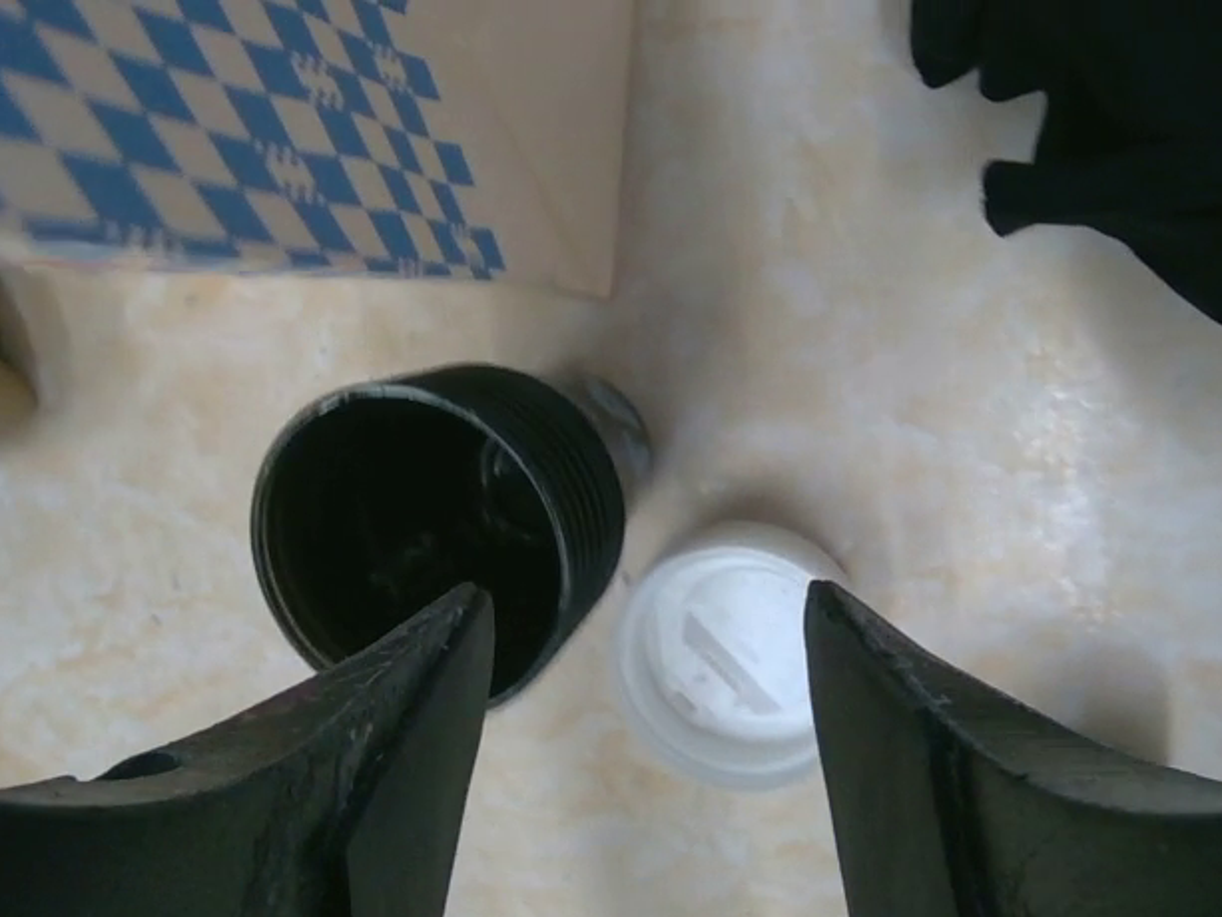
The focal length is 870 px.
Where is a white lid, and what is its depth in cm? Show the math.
Pixel: (714, 682)
Endpoints: (705, 779), (741, 524)
Span in pixels = sqrt((741 - 705)^2 + (779 - 524)^2) = 258 px
True span: about 9.5 cm
Depth = focal length * true span / span in pixels = 870 * 9.5 / 258 = 32.0 cm
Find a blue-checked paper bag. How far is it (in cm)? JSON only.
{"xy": [174, 134], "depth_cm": 12.8}
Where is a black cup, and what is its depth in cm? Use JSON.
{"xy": [437, 473], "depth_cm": 28.1}
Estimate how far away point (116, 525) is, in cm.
40.7
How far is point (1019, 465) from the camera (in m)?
0.31
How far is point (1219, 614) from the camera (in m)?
0.31
